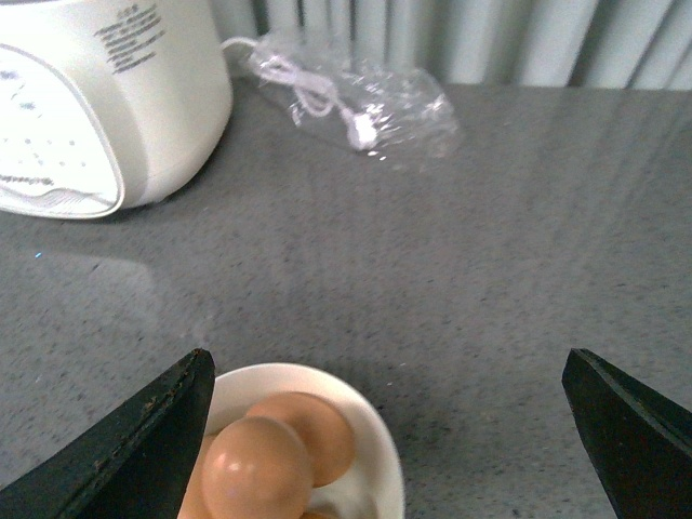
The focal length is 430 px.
(1) What up/down adjustment of the end effector, in its own frame, centers it on the bowl @ (369, 492), in cm?
Solution: 12 centimetres down
(2) Am I, at my fingertips, closer than 4 centimetres to the egg @ (257, 470)?
Solution: no
(3) Given the gripper's current pointing direction, how far ahead of the fingertips is the bowl @ (369, 492), in cm?
Solution: 4 centimetres
